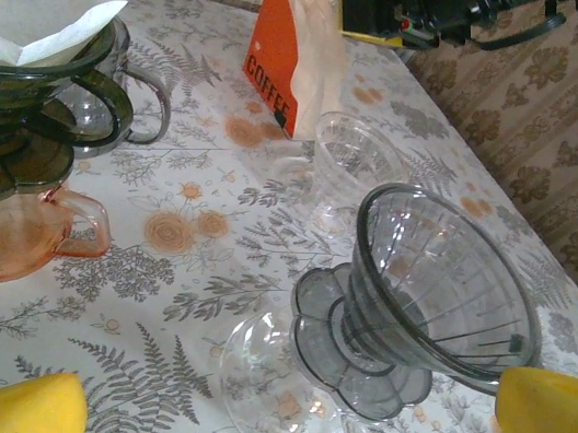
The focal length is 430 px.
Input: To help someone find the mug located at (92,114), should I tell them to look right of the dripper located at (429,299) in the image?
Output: no
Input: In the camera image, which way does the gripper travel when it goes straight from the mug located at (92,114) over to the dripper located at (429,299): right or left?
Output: right
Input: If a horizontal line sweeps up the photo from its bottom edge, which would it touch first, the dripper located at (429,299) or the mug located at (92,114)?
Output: the dripper
